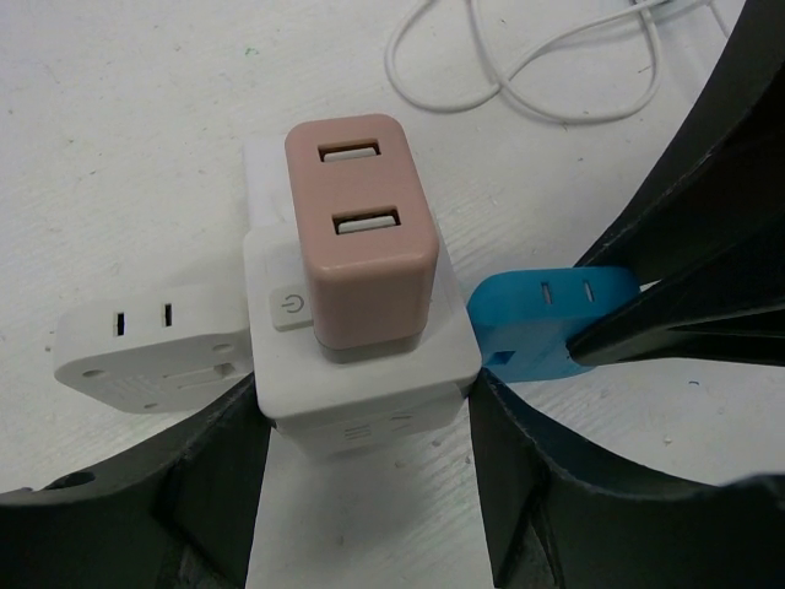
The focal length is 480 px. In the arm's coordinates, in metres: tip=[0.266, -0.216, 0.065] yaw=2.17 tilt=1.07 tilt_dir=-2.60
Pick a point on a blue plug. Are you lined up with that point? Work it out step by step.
Blue plug: pixel (528, 312)
Spot straight below the gripper: (374, 377)
Gap right in the picture ≈ 0.042 m
Gap up in the picture ≈ 0.016 m
Picture right, in the arm's axes = (cos(yaw), sin(yaw)) = (cos(2.17), sin(2.17)) = (-0.564, 0.826)
Picture up, in the arm's axes = (-sin(yaw), cos(yaw)) = (-0.826, -0.564)
Move = gap right × picture right + gap up × picture up = 0.042 × (-0.564, 0.826) + 0.016 × (-0.826, -0.564) = (-0.037, 0.026) m
Target = tip + move = (0.266, -0.216) + (-0.037, 0.026) = (0.229, -0.190) m
Distance to move = √((-0.037)² + 0.026²) = 0.045 m
Lined up (within 0.02 m)? 0.045 ≥ 0.02, so no
